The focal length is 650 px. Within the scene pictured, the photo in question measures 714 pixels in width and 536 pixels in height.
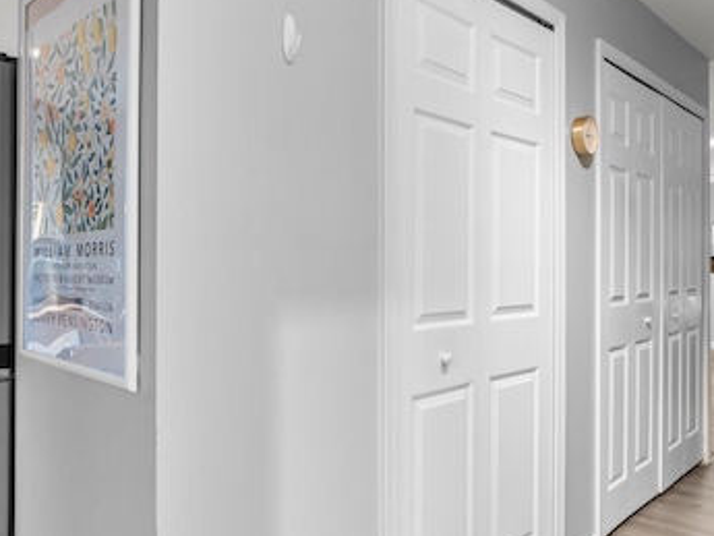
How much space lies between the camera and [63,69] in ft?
5.07

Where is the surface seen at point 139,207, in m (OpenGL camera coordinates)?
(-0.42, 0.12, -1.26)

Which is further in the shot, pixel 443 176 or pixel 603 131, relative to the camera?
pixel 603 131

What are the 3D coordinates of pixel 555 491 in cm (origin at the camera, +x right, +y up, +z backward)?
(73, -82, -239)

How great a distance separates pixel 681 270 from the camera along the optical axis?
3.60 meters

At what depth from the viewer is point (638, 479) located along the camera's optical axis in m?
3.12

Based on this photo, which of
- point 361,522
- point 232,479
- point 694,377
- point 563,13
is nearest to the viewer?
point 232,479

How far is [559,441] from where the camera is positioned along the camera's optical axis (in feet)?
7.89

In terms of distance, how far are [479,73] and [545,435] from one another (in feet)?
4.22

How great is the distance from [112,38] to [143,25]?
0.41ft

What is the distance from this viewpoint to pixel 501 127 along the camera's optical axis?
6.98ft

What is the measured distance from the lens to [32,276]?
1695 millimetres

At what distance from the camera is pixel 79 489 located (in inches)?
58.3

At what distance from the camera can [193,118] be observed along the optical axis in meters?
1.26

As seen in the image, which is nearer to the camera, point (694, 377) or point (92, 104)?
point (92, 104)

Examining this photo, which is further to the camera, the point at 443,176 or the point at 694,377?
the point at 694,377

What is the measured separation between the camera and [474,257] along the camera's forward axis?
6.61 ft

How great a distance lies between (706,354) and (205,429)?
12.0 ft

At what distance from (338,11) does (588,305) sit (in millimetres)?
1641

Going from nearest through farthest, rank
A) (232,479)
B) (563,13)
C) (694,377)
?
1. (232,479)
2. (563,13)
3. (694,377)

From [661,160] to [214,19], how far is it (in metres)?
2.71

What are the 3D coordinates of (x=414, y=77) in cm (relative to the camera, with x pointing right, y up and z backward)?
(16, 53, -179)

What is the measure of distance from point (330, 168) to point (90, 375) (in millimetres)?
711
